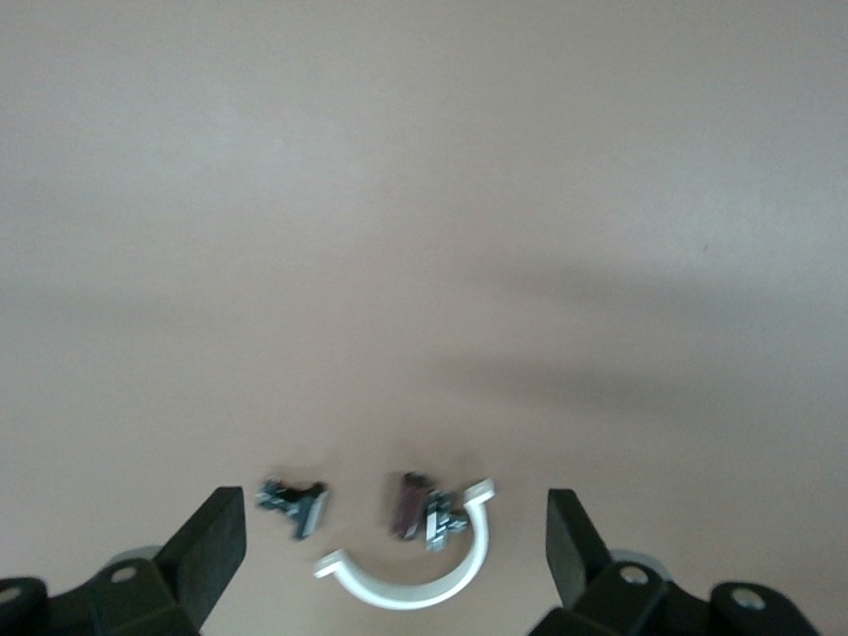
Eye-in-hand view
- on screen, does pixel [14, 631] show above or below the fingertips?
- Below
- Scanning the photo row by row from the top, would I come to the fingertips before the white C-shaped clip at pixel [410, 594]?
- Yes
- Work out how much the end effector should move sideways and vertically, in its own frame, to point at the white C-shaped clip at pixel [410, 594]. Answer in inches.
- 0.4 inches left and 10.0 inches down
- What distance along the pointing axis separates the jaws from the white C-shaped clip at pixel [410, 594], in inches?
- Around 13.9 inches
